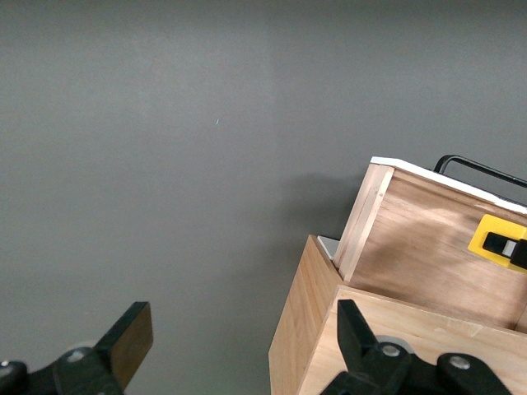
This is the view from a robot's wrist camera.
Which way should the end effector shift to line up with the yellow block @ (509,230), left or right?
Answer:
right
how far do I still have to push forward to be even with the yellow block @ (509,230)
Use inches. No need to be exact.
Answer:
8 inches
